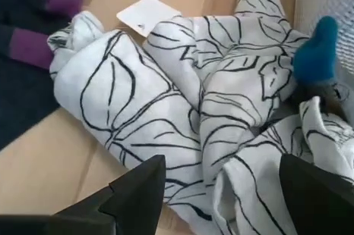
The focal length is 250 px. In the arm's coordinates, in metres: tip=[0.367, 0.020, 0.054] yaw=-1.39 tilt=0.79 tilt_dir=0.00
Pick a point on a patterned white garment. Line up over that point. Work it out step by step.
Patterned white garment: at (179, 100)
Going straight down, the gripper lands at: (218, 169)
Error right in the image ≈ -0.018 m
Error up in the image ≈ 0.041 m
Image right, in the arm's axes = (cos(yaw), sin(yaw)) = (cos(-1.39), sin(-1.39)) = (0.180, -0.984)
Image up, in the arm's axes = (-sin(yaw), cos(yaw)) = (0.984, 0.180)
Move = error right × image right + error up × image up = -0.018 × (0.180, -0.984) + 0.041 × (0.984, 0.180) = (0.037, 0.025) m
New position = tip + move = (0.367, 0.020) + (0.037, 0.025) = (0.404, 0.045) m
Distance to move = √(0.037² + 0.025²) = 0.045 m
Lined up before the move (within 0.02 m)? 0.045 ≥ 0.02, so no
